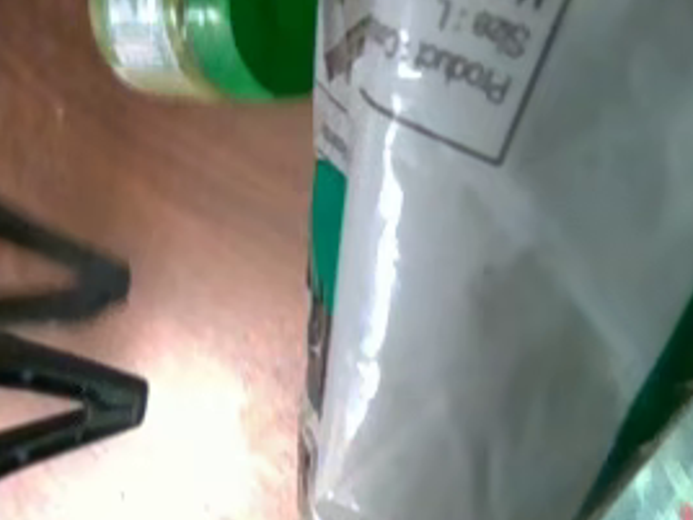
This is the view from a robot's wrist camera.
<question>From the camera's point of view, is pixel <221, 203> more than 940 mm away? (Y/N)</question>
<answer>N</answer>
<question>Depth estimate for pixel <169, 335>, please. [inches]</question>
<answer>In this image, the depth of pixel <169, 335> is roughly 15.5 in.</answer>
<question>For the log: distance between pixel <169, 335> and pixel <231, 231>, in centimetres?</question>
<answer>As the crow flies, pixel <169, 335> to pixel <231, 231> is 5.9 cm.</answer>
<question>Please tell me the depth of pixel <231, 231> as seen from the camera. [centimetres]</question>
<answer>Looking through the camera, pixel <231, 231> is about 37.7 cm away.</answer>
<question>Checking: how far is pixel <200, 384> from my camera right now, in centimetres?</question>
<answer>Pixel <200, 384> is at a depth of 37.7 cm.</answer>
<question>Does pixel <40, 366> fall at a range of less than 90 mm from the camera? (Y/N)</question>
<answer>N</answer>
